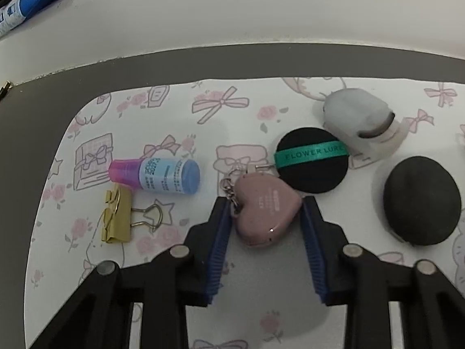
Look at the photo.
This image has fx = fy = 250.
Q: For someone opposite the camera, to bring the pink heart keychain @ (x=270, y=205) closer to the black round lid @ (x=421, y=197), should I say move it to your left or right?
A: Left.
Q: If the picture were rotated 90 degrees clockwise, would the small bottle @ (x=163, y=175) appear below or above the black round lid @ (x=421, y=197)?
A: Above.
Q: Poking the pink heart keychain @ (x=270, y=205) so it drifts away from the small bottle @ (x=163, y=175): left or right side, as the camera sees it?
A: Left.
